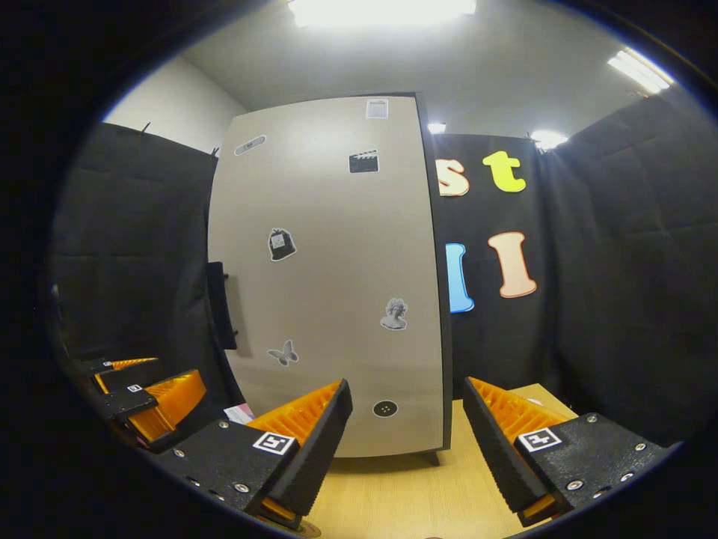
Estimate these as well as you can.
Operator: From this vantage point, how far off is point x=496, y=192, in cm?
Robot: 98.9 centimetres.
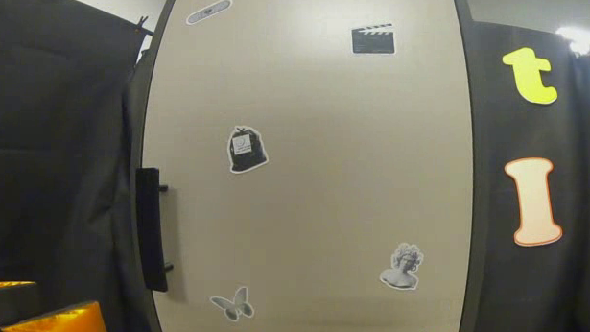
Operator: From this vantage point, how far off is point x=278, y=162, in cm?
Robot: 29.3 centimetres.
